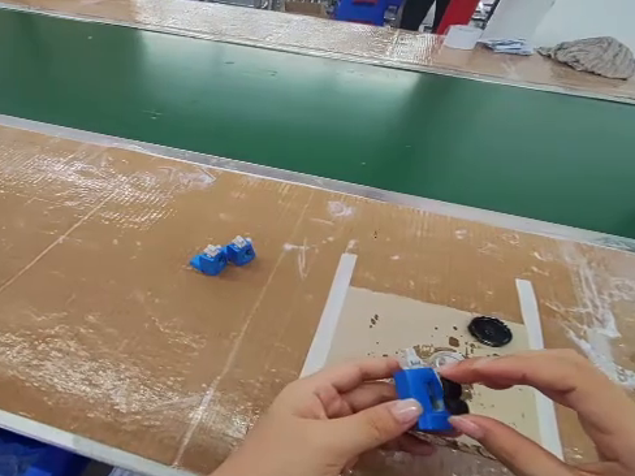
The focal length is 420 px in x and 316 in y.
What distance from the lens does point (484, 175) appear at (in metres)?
1.708

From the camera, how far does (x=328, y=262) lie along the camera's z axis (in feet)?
1.424

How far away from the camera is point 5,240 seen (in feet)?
1.255

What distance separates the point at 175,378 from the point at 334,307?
15.7 cm

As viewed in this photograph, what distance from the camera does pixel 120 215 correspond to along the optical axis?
432 mm

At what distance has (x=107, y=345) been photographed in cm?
32.4

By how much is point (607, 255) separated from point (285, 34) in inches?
38.38

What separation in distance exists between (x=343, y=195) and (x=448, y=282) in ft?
0.589

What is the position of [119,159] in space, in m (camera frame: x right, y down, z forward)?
(-0.262, -0.137, 0.512)

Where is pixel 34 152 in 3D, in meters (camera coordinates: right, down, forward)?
(-0.374, -0.149, 0.496)

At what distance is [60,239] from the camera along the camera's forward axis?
39.7cm

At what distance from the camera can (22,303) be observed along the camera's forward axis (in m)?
0.337

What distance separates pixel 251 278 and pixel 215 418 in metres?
0.157

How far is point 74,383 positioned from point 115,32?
2.179 metres

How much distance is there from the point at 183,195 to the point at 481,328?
0.356m

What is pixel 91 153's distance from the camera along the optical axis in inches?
20.24

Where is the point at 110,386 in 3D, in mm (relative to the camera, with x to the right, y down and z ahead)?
(-157, 149, 304)

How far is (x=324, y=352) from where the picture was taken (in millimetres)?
356
